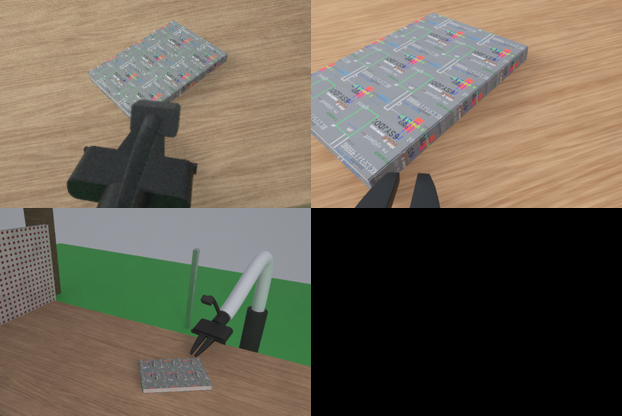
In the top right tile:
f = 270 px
how much further forward from fingertips to the book at (400,92)
Tell me briefly.

About 0.074 meters along the axis.

How far is the book at (400,92) laterally from where the fingertips are? Tell me briefly.

Maybe 0.017 meters left.

From the wrist camera's point of view, how high or low is the book at (400,92) relative to the gripper's aim? Tell me briefly.

That's 0.032 meters up, gripper frame.

